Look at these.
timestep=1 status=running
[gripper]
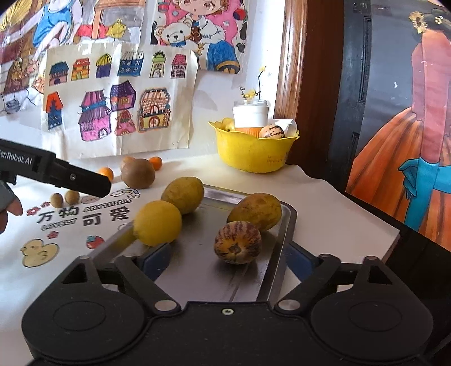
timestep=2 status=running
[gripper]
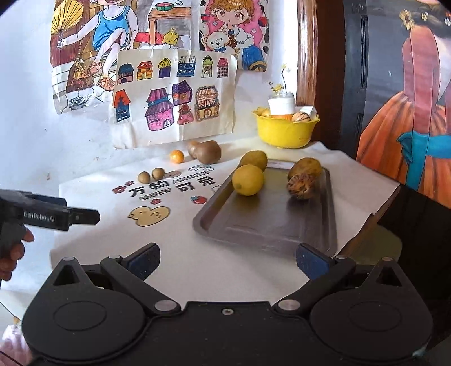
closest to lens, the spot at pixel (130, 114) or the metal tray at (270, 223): metal tray at (270, 223)
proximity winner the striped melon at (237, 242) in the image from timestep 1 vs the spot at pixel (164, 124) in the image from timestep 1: striped melon at (237, 242) in the image from timestep 1
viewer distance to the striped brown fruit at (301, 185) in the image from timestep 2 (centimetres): 35.4
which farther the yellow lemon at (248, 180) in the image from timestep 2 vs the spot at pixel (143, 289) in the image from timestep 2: yellow lemon at (248, 180) in the image from timestep 2
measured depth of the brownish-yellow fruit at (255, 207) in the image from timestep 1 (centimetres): 26.4
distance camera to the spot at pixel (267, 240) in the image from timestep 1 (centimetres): 27.4
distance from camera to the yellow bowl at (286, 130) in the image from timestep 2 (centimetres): 55.6
